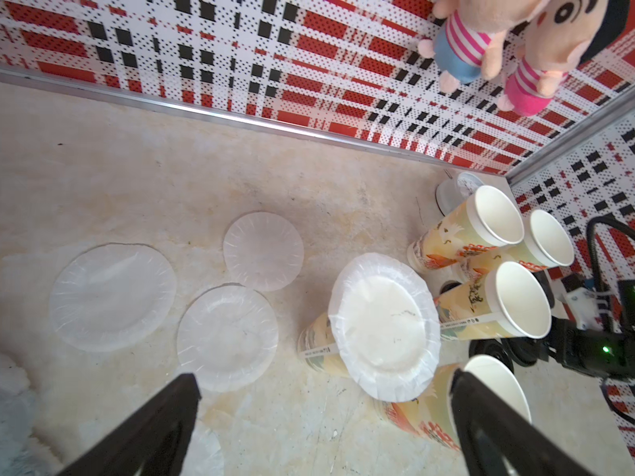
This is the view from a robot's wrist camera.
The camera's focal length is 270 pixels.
### Looking from the camera, how much further away is the surface at <435, 230> than the surface at <516, 447>?
A) 38cm B) 67cm
A)

### Along the viewing direction, how far away is the surface at <162, 57>?
A) 72cm B) 42cm
B)

### How much farther away does the surface at <613, 79> sit than the surface at <17, 96>?
A) 17cm B) 5cm C) 7cm D) 11cm
A)

### Estimate the distance that separates the surface at <435, 230> and the surface at <613, 79>.
A) 27cm B) 54cm
B)

### How far apart, point to point, are the surface at <162, 57> and the surface at <28, 46>?
A) 17cm B) 9cm C) 33cm D) 5cm
A)

### Along the viewing direction, how far away is the surface at <28, 46>?
A) 16cm B) 25cm C) 38cm
C)

### How far off is the surface at <17, 96> from the surface at <516, 447>?
A) 60cm B) 149cm C) 38cm D) 94cm
A)

